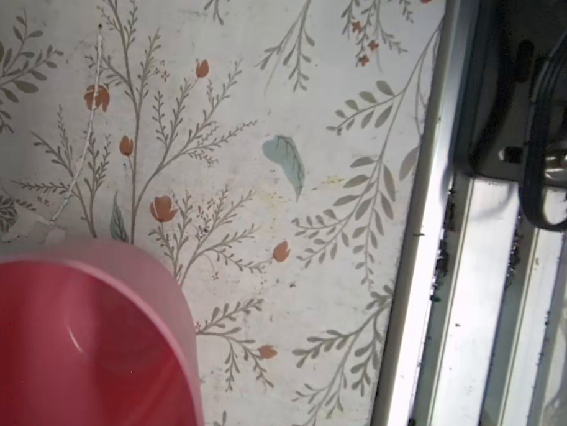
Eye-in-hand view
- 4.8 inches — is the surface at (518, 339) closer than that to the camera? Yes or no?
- no
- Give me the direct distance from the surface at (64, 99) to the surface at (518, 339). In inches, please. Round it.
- Just about 9 inches.
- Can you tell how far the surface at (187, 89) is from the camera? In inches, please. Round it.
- Around 7 inches.
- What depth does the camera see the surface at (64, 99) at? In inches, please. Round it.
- It's roughly 7 inches from the lens.
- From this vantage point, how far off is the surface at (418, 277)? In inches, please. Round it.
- Depth: 8 inches.
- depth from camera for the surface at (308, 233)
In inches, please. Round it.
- The camera is 8 inches from the surface at (308, 233).
